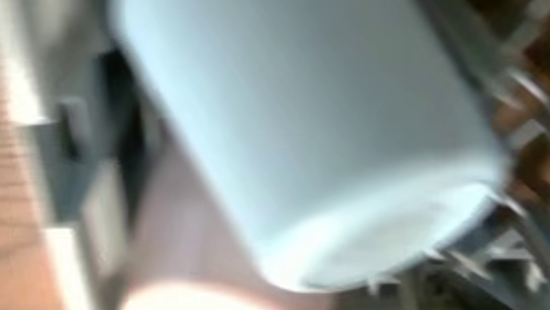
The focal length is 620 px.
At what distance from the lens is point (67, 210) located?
15.8 centimetres

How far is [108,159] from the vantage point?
18.6 cm

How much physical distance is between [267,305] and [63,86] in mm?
76

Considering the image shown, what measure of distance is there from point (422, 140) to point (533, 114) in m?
0.139

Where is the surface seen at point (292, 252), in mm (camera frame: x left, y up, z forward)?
(-3, -19, 128)

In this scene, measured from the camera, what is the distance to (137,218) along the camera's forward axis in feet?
0.651

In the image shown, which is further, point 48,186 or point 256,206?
point 48,186

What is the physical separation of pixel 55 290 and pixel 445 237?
22.7 cm

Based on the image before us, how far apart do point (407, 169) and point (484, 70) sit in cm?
4.2

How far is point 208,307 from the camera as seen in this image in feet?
0.537

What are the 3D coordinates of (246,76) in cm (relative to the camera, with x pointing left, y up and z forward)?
(0.6, 1.7, 13.1)

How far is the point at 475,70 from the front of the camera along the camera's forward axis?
149 mm

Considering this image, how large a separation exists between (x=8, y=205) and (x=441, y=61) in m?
0.220

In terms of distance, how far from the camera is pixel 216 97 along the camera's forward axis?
0.135 m

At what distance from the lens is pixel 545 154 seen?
0.883 feet

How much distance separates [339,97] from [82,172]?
78mm

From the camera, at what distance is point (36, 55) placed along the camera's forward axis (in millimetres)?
133

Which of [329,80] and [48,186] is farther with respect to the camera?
[48,186]

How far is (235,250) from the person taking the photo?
0.163m

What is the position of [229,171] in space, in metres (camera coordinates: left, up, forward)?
(0.010, -0.003, 0.136)
